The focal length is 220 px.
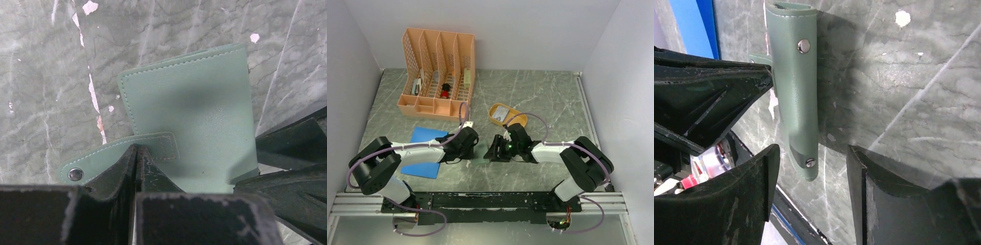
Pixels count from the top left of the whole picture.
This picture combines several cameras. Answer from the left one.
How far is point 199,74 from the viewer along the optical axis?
13.6cm

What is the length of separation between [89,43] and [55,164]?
8.1cm

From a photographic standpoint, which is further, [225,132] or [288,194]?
[225,132]

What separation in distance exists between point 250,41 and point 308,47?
5.2cm

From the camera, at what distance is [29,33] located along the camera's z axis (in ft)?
0.383

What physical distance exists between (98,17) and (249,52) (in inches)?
4.17

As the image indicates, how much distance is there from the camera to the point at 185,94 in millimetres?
138

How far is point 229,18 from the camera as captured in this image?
0.494ft

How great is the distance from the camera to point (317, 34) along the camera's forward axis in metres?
0.176

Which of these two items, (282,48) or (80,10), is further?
(282,48)

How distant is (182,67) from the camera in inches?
5.30

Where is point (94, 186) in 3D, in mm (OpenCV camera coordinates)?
(-25, 23, 78)

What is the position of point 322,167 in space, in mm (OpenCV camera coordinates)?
(79, 22, 115)

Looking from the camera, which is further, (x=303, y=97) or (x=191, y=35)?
(x=303, y=97)

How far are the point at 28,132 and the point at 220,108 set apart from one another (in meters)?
0.121

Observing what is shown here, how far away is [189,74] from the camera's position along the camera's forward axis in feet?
0.444

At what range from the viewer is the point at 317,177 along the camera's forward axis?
113mm
